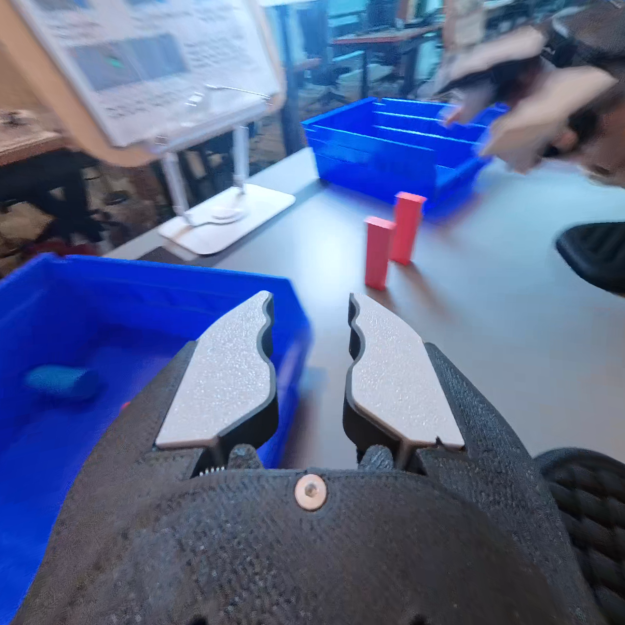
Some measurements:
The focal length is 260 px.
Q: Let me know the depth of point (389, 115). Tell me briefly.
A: Around 57.8 centimetres.
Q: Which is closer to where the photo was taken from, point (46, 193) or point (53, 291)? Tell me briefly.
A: Closer: point (53, 291)
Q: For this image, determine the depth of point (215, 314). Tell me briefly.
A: 27.4 centimetres.
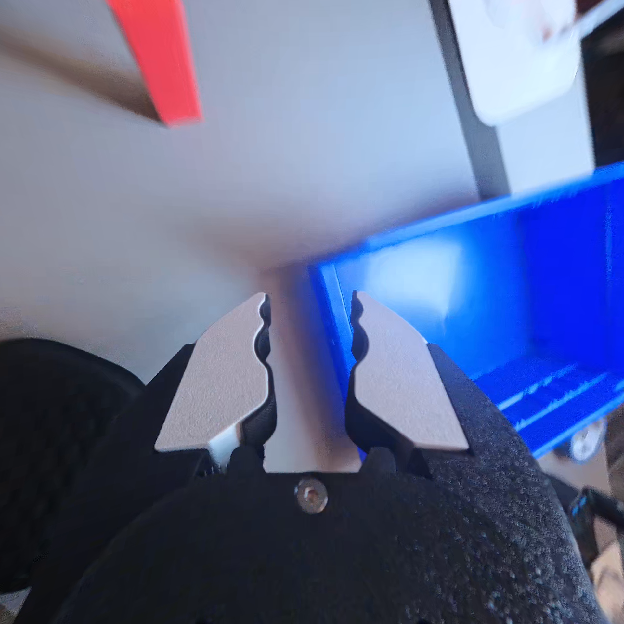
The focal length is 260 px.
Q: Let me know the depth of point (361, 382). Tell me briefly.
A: Around 7.8 centimetres.
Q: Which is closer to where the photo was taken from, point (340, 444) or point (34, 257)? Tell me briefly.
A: Closer: point (34, 257)
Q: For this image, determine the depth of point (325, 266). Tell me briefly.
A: 19.6 centimetres.
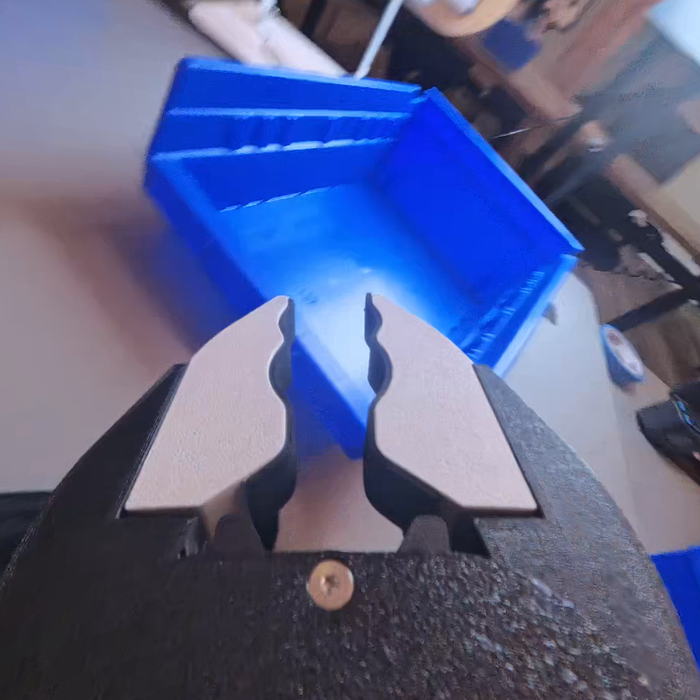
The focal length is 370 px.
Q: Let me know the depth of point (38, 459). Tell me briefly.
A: Around 15.4 centimetres.
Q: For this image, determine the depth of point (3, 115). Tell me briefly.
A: 21.3 centimetres.
